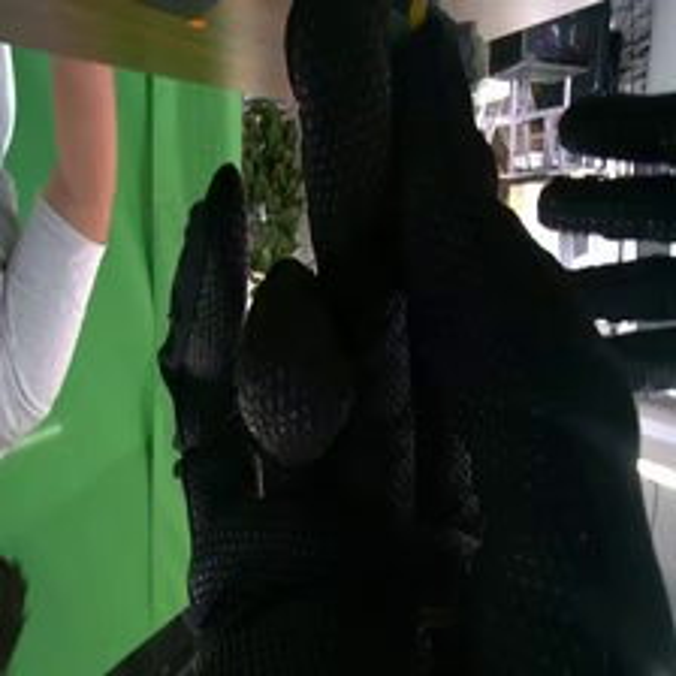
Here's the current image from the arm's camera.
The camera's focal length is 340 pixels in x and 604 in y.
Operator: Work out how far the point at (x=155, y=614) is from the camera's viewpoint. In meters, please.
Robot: Around 1.260 m.
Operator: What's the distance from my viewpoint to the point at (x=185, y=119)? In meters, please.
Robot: Around 1.258 m.
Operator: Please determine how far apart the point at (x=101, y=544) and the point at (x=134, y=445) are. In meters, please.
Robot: Around 0.196 m.
